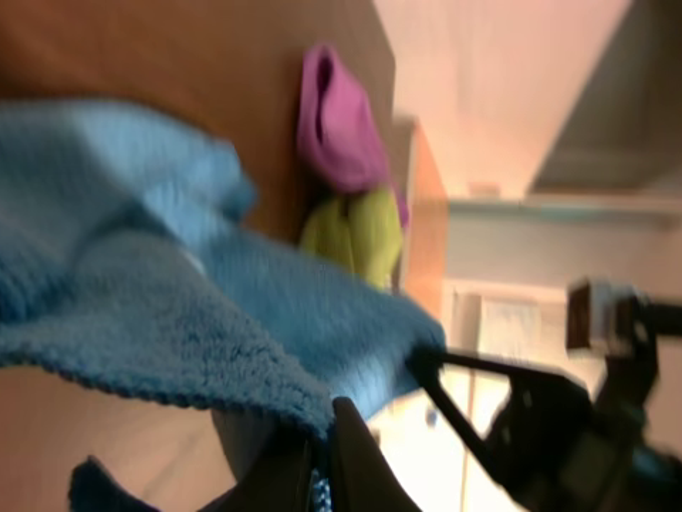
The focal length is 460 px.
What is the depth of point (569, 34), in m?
0.76
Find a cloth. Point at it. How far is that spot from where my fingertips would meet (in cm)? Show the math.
Where the fingertips would meet: pixel (312, 420), depth ~ 9.5 cm
Cloth: pixel (340, 147), depth ~ 50.8 cm
Forward = object depth - fingertip depth = 50.8 - 9.5 = 41.3 cm
Right of the fingertips ~ 2.6 cm
Down from the fingertips ~ -15.4 cm
Distance = sqrt(forward**2 + right**2 + down**2) = sqrt(41.3**2 + 2.6**2 + (-15.4)**2) = 44.2 cm
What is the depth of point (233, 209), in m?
0.35
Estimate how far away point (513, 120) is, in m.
1.17
